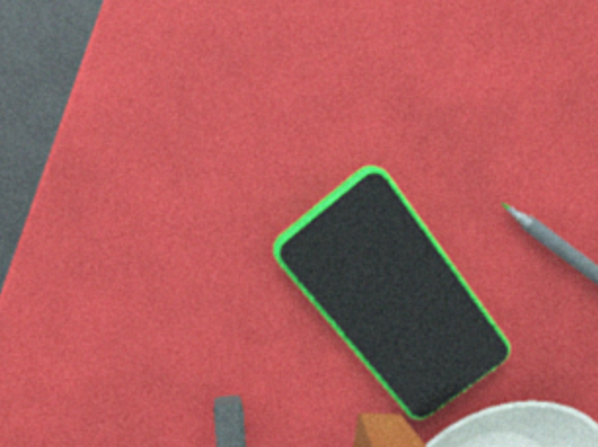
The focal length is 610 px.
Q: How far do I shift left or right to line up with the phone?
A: Right: 10.2 centimeters.
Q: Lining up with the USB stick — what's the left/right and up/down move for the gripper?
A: Right: 1.6 centimeters; down: 16.1 centimeters.
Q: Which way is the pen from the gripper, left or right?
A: Right.
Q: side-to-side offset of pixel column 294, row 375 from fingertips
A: Right: 5.3 centimeters.
